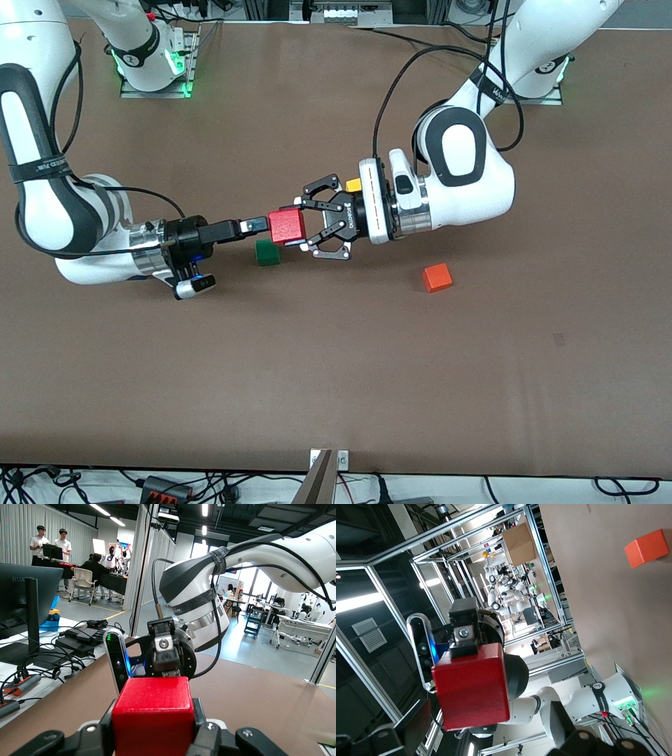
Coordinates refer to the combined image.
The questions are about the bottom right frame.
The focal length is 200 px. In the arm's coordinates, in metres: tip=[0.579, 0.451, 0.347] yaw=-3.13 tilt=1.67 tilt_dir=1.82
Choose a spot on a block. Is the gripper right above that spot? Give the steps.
Block: pixel (470, 685)
Where the gripper would land: (492, 704)
Error right in the image ≈ -0.023 m
Error up in the image ≈ -0.002 m
Image right, in the arm's axes = (cos(yaw), sin(yaw)) = (cos(-3.13), sin(-3.13)) = (-1.000, -0.012)
Image up, in the arm's axes = (-sin(yaw), cos(yaw)) = (0.012, -1.000)
Move = error right × image right + error up × image up = -0.023 × (-1.000, -0.012) + (-0.002) × (0.012, -1.000) = (0.023, 0.002) m
Target = tip + move = (0.579, 0.451) + (0.023, 0.002) = (0.602, 0.453) m
Length of the move = √(0.023² + 0.002²) = 0.023 m
Lined up (within 0.02 m)? 0.023 ≥ 0.02, so no
